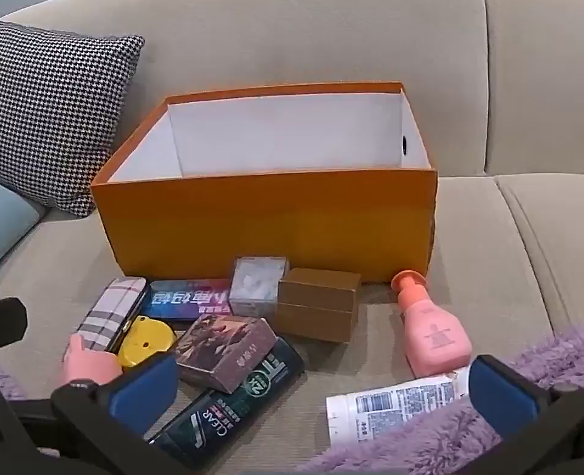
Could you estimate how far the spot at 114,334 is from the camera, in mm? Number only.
363

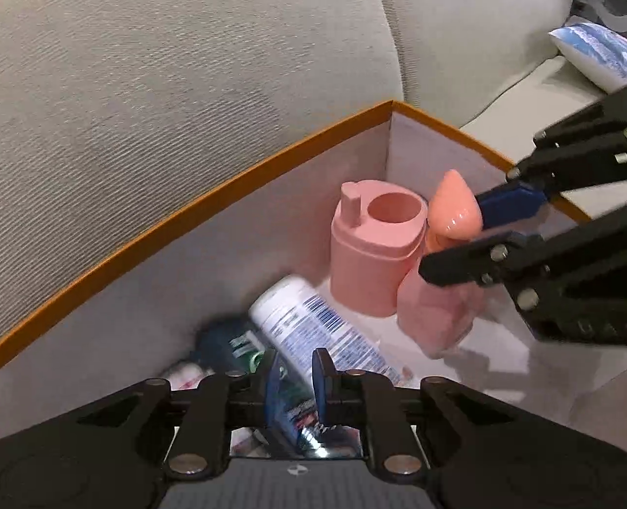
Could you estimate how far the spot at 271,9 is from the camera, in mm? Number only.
226

